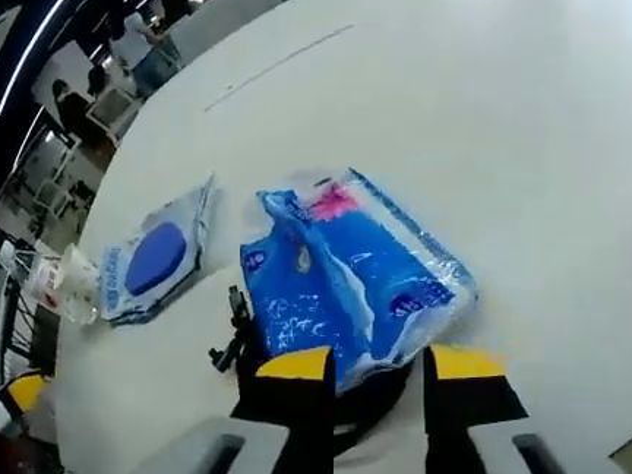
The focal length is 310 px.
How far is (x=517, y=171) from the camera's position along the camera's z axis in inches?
6.37

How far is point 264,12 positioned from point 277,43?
0.602 metres

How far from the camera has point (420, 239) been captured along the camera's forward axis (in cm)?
14.7

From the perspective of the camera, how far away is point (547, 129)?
16.2cm

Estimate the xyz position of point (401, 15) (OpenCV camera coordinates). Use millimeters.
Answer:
(112, -324, 354)

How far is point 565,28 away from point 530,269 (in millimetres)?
296

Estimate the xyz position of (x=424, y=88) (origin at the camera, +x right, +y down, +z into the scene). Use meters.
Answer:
(0.095, -0.135, 0.244)

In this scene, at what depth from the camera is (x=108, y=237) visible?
0.460 m

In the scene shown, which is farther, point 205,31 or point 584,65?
point 205,31

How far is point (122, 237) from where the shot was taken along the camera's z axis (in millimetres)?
420

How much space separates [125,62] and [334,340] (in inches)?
150.84

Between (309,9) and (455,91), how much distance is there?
1.888ft

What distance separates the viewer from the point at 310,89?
0.338 metres

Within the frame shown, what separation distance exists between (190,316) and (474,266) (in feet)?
0.733

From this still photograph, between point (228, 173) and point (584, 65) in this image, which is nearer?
point (584, 65)

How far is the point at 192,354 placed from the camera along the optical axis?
22.6cm

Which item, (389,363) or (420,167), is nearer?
(389,363)

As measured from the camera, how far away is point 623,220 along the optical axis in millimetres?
109

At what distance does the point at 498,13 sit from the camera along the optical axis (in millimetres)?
256

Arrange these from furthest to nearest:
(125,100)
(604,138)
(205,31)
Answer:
(125,100), (205,31), (604,138)

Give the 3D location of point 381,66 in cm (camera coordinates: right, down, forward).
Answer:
(6.6, -18.6, 29.6)

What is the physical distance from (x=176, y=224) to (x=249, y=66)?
1.208ft

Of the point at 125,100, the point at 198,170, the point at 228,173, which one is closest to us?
the point at 228,173
